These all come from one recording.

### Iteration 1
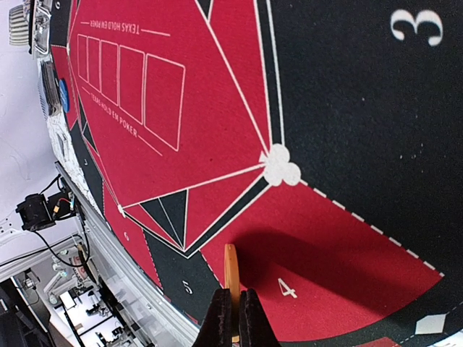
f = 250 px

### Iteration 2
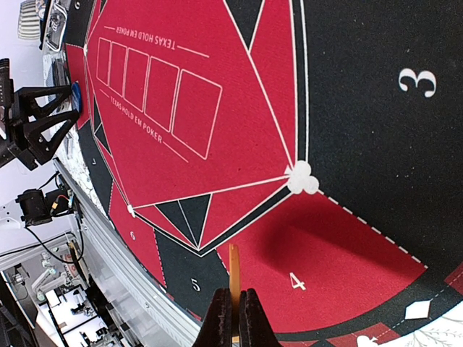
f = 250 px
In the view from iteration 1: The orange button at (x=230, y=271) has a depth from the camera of 0.098m.
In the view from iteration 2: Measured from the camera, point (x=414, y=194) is 0.075m away.
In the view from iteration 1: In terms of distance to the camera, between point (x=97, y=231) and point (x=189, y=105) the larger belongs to point (x=97, y=231).
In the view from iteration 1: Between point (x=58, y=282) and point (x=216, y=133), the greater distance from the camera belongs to point (x=58, y=282).
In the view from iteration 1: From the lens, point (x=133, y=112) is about 0.147m away.
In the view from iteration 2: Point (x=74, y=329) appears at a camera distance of 2.776m.
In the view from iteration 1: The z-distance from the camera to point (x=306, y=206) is 0.085m.
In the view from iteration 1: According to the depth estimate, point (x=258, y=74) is 0.079m from the camera.
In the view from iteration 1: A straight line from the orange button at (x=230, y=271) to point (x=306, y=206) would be 0.042m long.
